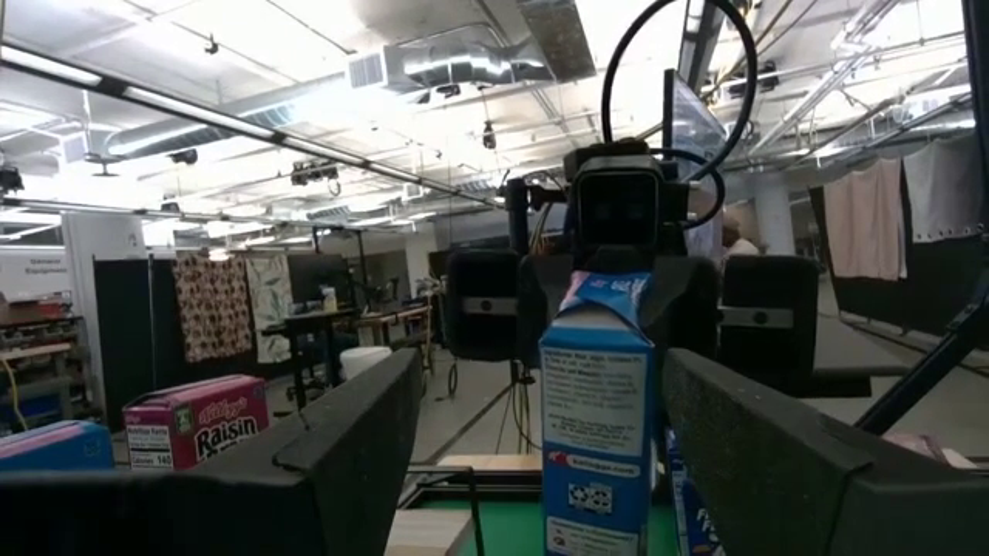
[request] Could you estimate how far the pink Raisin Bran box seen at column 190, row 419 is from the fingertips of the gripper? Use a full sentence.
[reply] The pink Raisin Bran box seen at column 190, row 419 is located 0.283 m from the end effector's fingertips.
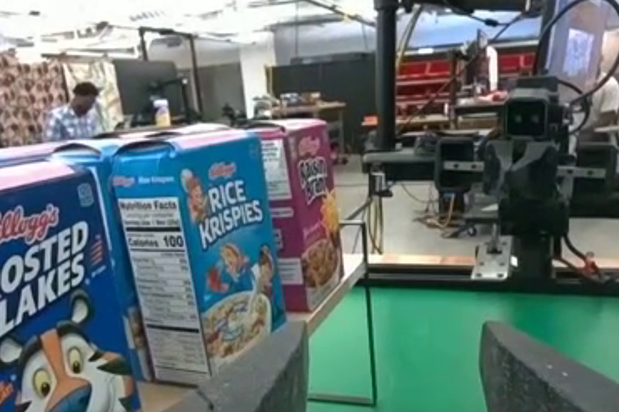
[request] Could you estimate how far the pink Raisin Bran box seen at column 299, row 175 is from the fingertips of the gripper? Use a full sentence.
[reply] The pink Raisin Bran box seen at column 299, row 175 is located 0.250 m from the end effector's fingertips.
